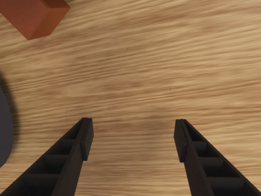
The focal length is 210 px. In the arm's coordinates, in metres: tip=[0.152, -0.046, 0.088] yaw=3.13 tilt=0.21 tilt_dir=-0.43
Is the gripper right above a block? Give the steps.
Block: at (34, 16)
Going straight down, the gripper lands at: (145, 97)
Gap right in the picture ≈ -0.059 m
Gap up in the picture ≈ 0.052 m
Picture right, in the arm's axes = (cos(yaw), sin(yaw)) = (cos(3.13), sin(3.13)) = (-1.000, 0.012)
Picture up, in the arm's axes = (-sin(yaw), cos(yaw)) = (-0.012, -1.000)
Move = gap right * picture right + gap up * picture up = -0.059 * (-1.000, 0.012) + 0.052 * (-0.012, -1.000) = (0.058, -0.053) m
New position = tip + move = (0.152, -0.046) + (0.058, -0.053) = (0.210, -0.099) m
Length of the move = sqrt(0.058^2 + (-0.053)^2) = 0.079 m
Lined up (within 0.02 m)? 0.079 >= 0.02, so no
